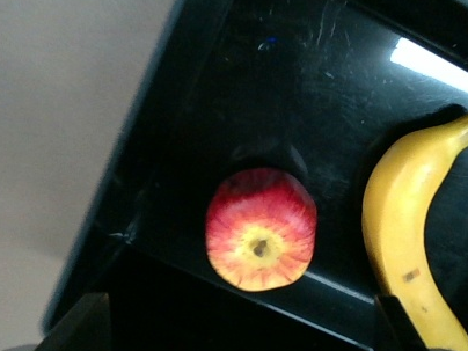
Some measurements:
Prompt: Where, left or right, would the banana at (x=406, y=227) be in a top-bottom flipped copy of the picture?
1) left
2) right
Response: 2

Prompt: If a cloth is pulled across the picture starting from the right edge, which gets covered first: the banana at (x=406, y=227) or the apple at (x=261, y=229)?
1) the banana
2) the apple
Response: 1

